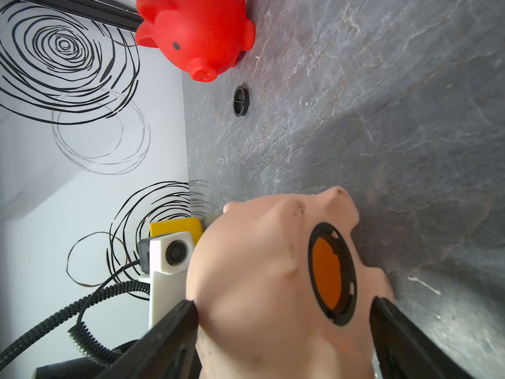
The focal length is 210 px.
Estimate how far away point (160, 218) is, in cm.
60.1
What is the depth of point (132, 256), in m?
0.564
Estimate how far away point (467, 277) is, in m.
0.097
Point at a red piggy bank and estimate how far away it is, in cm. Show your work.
Location: (200, 30)
Opposite edges: (136, 40), (254, 40)
Size in pixels = 254 - 136 = 118 px
Actual size ≈ 12.6 cm
Depth = focal length * actual size / size in pixels = 210 * 12.6 / 118 = 22.4 cm
